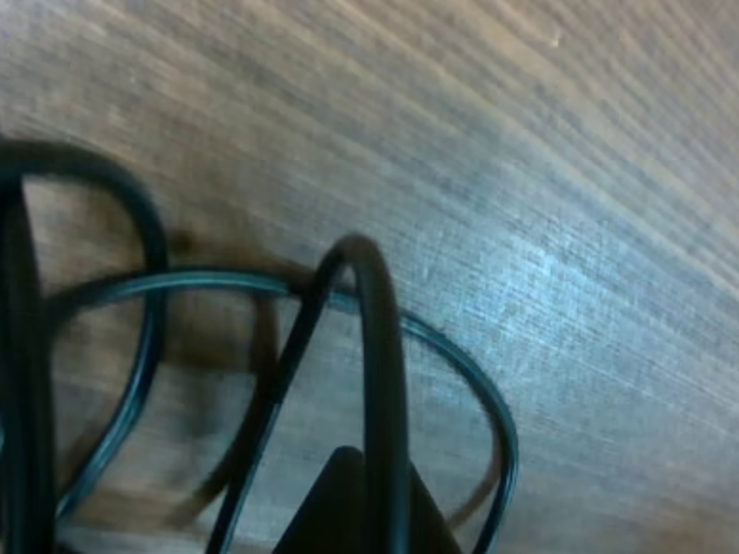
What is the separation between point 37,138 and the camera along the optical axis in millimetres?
80

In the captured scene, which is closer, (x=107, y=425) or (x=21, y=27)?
(x=21, y=27)

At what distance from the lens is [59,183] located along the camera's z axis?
3.25 inches

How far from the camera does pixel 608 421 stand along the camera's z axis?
15.2 centimetres

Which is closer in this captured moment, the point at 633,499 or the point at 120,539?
the point at 120,539

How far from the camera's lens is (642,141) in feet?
0.415

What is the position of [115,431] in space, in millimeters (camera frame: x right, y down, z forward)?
(-39, 24, 97)

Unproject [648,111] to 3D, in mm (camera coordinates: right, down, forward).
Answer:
(57, -34, 124)

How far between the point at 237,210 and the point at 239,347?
23 mm

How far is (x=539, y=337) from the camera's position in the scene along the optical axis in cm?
13.2

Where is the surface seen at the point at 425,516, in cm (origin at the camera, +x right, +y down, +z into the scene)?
(0.6, 2.7, 7.1)

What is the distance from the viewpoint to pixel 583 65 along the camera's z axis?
0.373 ft

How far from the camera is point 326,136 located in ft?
0.318

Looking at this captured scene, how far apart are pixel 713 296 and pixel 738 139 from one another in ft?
0.129

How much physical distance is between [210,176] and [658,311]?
0.110m

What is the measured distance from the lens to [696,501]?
184 mm

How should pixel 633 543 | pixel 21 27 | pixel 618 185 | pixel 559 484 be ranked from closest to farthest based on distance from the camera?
pixel 21 27 → pixel 618 185 → pixel 559 484 → pixel 633 543

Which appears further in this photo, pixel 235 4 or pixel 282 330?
pixel 282 330

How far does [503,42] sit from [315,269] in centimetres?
5.1

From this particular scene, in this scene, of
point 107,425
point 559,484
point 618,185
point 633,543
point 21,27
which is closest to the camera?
point 21,27

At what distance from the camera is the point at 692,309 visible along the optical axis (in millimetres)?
152

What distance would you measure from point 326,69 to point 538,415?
0.090m
